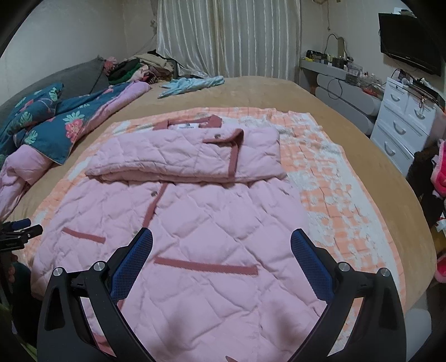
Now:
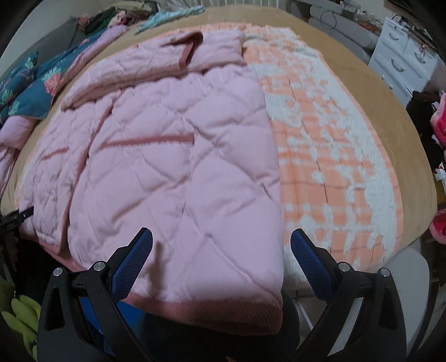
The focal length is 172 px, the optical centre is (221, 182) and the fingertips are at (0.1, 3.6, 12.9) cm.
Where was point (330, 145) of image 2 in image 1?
[355, 256]
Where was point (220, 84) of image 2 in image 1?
[271, 207]
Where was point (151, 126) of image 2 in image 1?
[214, 252]
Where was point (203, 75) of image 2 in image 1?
[249, 187]
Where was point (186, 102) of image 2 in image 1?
[246, 230]
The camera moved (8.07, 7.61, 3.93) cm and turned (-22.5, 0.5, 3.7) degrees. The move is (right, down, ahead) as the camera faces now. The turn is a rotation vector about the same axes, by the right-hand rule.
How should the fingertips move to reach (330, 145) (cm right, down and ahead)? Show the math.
Match in image 1: (355, 256)
Lens distortion: too large to triangulate
Depth by eye: about 19.7 cm
Right of the camera: about 15.0 cm
Down from the camera: about -5.1 cm
From the fingertips = (right, down, depth) - fingertips = (15.0, -5.1, 19.7) - (0.1, 3.6, 12.9) = (14.9, -8.7, 6.8) cm
If I closed now, would that point be between the fingertips? no
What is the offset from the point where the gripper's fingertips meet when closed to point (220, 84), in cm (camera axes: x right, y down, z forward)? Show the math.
Match in image 1: (271, 207)
Lens distortion: too large to triangulate
Depth by eye: about 22.6 cm
Right of the camera: about -0.2 cm
Down from the camera: about -14.6 cm
From the fingertips = (right, down, depth) - fingertips = (-0.2, -14.6, 22.6) - (0.1, 3.6, 12.9) = (-0.3, -18.2, 9.7) cm
If I closed now, would that point be between the fingertips? no
